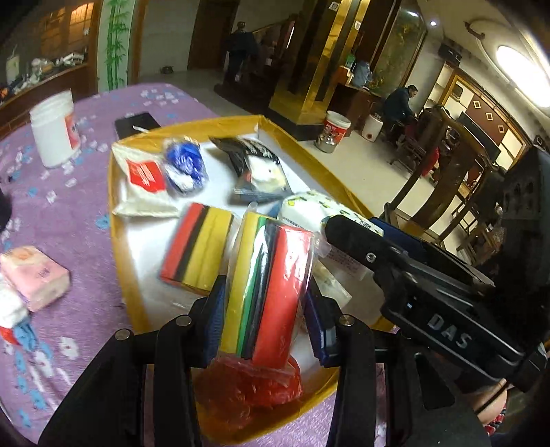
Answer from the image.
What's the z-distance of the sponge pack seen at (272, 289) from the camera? approx. 0.102 metres
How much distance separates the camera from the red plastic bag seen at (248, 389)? approx. 0.095 metres
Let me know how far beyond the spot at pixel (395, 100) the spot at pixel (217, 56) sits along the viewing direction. approx. 1.240 metres
